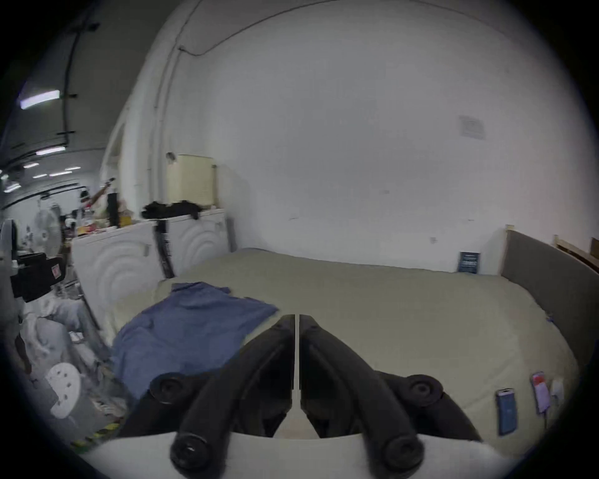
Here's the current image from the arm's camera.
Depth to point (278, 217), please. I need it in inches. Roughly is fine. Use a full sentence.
The camera is separated from point (278, 217) by 53 in.
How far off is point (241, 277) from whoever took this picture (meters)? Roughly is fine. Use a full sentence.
The camera is separated from point (241, 277) by 0.91 m.
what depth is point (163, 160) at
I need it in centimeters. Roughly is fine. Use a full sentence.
Along the camera's viewing axis, point (163, 160) is 145 cm out.
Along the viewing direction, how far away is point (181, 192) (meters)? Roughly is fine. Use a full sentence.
The distance between the lens and point (181, 192) is 1.18 m.
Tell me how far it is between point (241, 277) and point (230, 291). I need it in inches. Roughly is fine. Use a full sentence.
The Euclidean distance from point (241, 277) to point (230, 291) measures 7 in.
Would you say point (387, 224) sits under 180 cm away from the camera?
yes
